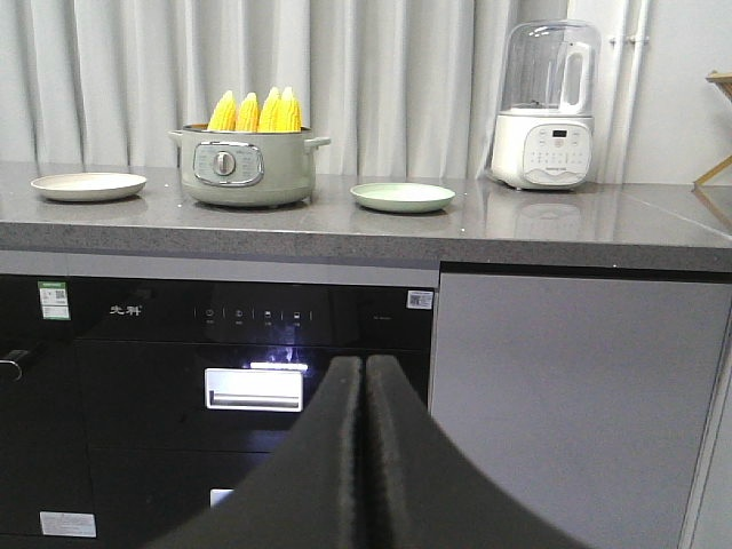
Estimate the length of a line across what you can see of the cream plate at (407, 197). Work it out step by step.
Real size: about 17.9 cm
Edge pixels: (355, 197), (453, 197)
Size in the image = 453 - 355 = 98 px
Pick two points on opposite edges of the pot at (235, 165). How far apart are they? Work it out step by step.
Real size: about 23.5 cm
Edge pixels: (181, 164), (313, 168)
Size in the image = sqrt((313 - 181)^2 + (168 - 164)^2) = 132 px
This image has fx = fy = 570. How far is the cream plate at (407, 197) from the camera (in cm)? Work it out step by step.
Distance from the camera = focal length * real size / size in the image = 570 * 17.9 / 98 = 104.1 cm
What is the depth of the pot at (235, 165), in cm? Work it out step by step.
Distance from the camera = focal length * real size / size in the image = 570 * 23.5 / 132 = 101.5 cm
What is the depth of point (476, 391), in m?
0.956
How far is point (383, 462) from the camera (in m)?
0.080
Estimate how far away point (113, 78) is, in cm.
144.5
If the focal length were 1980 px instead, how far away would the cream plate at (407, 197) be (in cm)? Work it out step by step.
Distance from the camera = focal length * real size / size in the image = 1980 * 17.9 / 98 = 361.7 cm
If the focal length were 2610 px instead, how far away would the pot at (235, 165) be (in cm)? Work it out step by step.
Distance from the camera = focal length * real size / size in the image = 2610 * 23.5 / 132 = 464.7 cm
